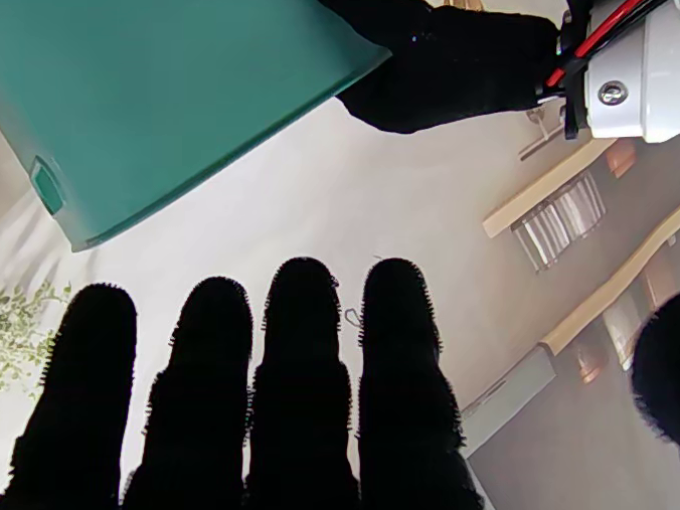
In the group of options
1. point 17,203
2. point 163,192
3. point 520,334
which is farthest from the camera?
point 520,334

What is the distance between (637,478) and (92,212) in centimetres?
102.1

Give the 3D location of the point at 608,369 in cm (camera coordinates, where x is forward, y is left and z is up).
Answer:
(92.2, -43.1, -18.7)

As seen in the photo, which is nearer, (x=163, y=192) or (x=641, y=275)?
(x=163, y=192)

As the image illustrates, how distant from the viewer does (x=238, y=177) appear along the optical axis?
64.7 cm

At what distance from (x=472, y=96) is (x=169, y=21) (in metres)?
0.16

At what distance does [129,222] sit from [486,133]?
629 mm

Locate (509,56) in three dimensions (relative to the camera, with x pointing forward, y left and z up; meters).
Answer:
(0.294, -0.086, 0.102)

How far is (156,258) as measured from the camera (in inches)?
23.97

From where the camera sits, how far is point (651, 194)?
962 millimetres

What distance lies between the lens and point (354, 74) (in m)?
0.31

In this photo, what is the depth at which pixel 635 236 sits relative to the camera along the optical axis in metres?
0.95

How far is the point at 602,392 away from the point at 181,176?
0.86 metres

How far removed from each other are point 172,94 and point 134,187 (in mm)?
50

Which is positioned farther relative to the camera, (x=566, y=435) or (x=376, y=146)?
(x=566, y=435)

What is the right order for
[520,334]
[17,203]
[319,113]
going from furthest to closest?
[520,334] > [319,113] > [17,203]

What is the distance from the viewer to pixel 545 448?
2.836ft

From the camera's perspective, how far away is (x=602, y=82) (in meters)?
0.28

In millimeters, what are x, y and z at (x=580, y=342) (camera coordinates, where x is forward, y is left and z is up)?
(891, -375, -138)

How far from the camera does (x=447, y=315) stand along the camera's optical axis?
2.562ft

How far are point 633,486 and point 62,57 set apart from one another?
106.2 cm

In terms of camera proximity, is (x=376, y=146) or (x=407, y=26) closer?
(x=407, y=26)

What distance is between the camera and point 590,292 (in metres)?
0.90
